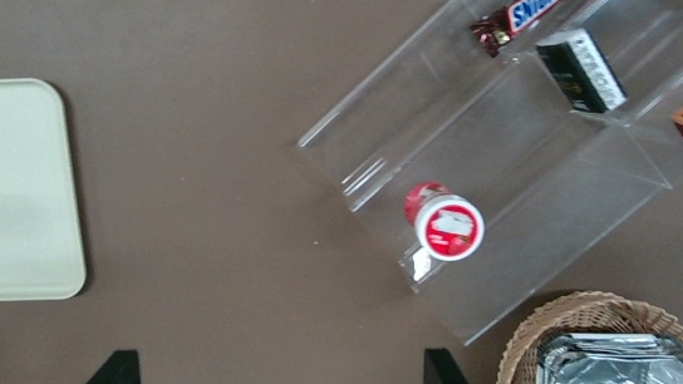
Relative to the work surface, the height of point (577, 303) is 2.9 cm.
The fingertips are 41.8 cm off the work surface.
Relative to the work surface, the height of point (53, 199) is 0.0 cm.
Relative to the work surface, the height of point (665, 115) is 14.7 cm.
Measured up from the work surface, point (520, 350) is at 5.3 cm.
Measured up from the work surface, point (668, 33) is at 3.9 cm.
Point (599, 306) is 2.2 cm above the work surface.
